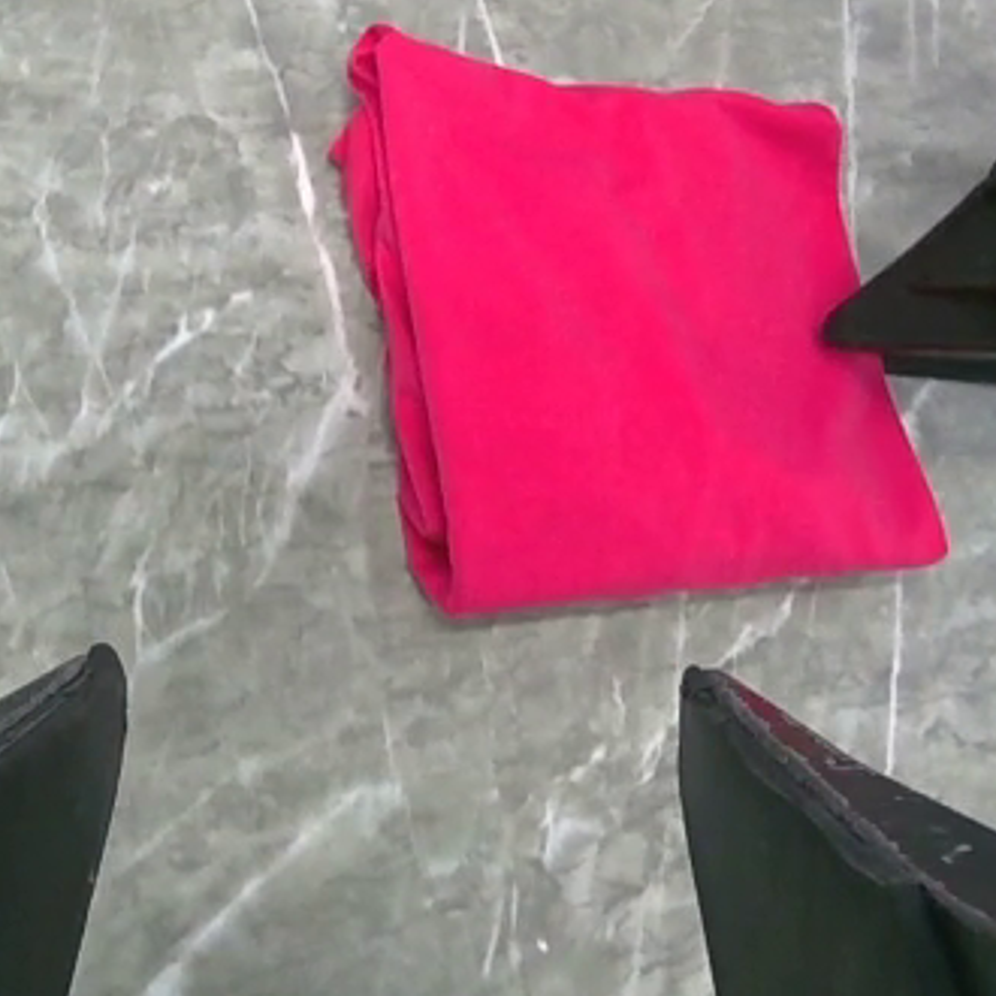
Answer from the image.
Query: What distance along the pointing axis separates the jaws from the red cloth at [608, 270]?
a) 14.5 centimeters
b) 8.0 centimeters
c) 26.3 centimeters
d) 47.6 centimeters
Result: c)
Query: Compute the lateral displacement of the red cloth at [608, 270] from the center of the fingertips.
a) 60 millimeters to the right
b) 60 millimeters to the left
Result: a)
